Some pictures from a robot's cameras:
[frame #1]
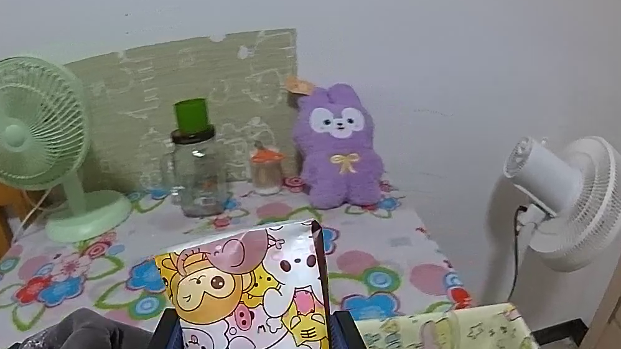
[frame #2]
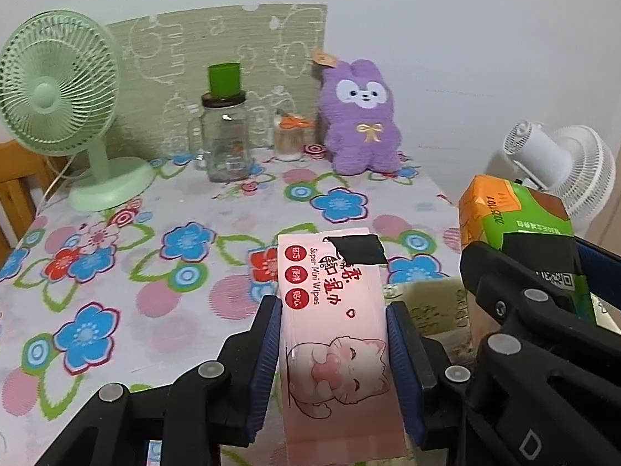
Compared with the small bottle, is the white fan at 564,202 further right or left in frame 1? right
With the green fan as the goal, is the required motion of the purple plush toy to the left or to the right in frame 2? left
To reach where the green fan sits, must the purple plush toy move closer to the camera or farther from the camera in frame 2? closer
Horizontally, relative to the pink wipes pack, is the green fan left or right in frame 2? left
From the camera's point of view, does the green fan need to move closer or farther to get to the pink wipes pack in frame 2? closer
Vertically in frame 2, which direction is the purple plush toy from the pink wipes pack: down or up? up
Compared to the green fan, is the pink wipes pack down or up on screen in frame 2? down
